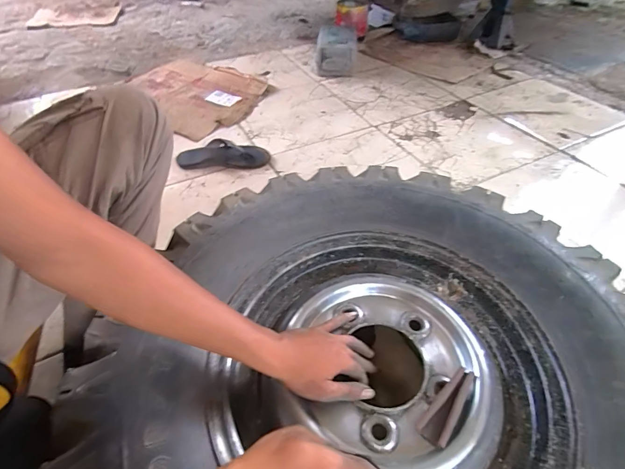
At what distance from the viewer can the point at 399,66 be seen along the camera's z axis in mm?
1441

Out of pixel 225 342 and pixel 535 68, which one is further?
pixel 535 68

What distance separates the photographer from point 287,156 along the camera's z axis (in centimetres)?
105.6

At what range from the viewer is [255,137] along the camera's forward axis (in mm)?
1123

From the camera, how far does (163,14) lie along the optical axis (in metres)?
1.79

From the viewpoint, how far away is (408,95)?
1286mm

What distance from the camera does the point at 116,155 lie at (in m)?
0.43

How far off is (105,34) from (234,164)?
1.17m

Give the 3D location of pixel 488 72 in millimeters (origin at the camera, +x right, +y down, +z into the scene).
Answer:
(678, -623, 1367)

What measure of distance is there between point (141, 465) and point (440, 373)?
36.0 centimetres

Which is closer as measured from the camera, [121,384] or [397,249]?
[121,384]

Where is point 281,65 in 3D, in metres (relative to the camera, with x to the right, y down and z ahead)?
(-0.127, -0.703, 1.475)

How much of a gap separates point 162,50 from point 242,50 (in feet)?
1.11

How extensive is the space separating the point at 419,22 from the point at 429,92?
438 millimetres

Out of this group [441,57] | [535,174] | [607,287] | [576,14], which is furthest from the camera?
[576,14]

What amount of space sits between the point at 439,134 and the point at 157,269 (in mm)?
1007

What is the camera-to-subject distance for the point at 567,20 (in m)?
1.59

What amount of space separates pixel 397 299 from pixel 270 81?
1102mm

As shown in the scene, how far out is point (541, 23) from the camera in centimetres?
158.5

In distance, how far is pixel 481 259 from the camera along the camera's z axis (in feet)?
1.80

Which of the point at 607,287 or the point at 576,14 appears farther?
the point at 576,14

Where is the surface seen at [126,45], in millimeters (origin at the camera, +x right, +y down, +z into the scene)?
(-795, -807, 1517)

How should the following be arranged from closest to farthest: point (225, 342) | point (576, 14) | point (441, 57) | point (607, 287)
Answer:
point (225, 342), point (607, 287), point (441, 57), point (576, 14)
